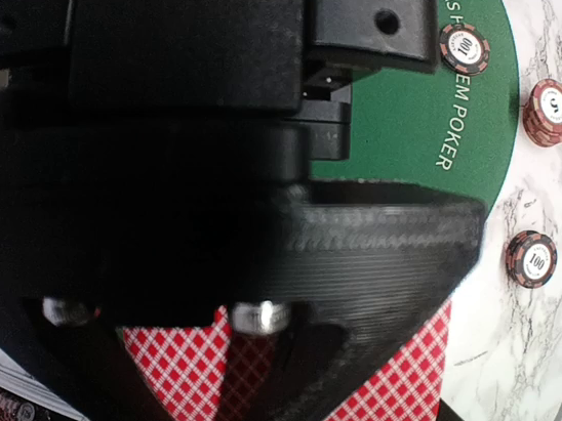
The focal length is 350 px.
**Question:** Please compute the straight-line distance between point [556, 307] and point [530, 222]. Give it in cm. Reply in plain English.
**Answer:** 7.8 centimeters or so.

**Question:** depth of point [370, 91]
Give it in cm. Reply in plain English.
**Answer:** 21.7 centimeters or so.

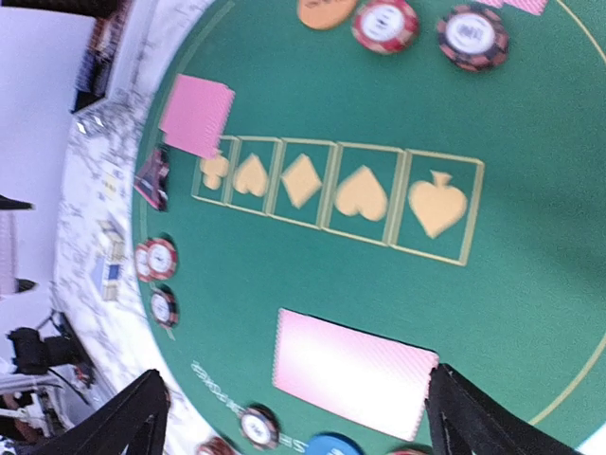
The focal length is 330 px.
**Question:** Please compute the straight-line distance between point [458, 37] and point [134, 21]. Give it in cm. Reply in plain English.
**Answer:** 42.1 centimeters or so.

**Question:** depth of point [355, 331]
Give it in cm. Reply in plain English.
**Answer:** 18.9 centimeters or so.

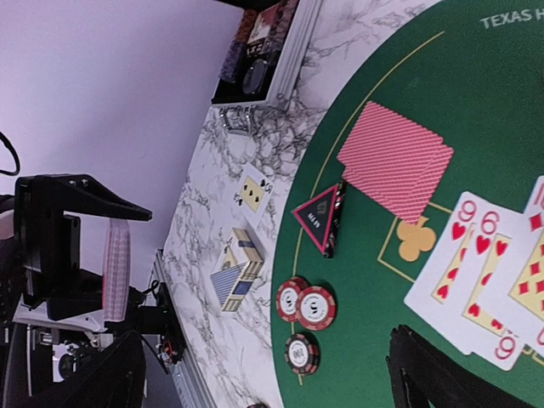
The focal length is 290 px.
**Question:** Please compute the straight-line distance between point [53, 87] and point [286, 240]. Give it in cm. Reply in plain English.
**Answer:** 55.4 centimeters or so.

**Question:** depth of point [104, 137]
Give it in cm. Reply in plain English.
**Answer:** 56.0 centimeters or so.

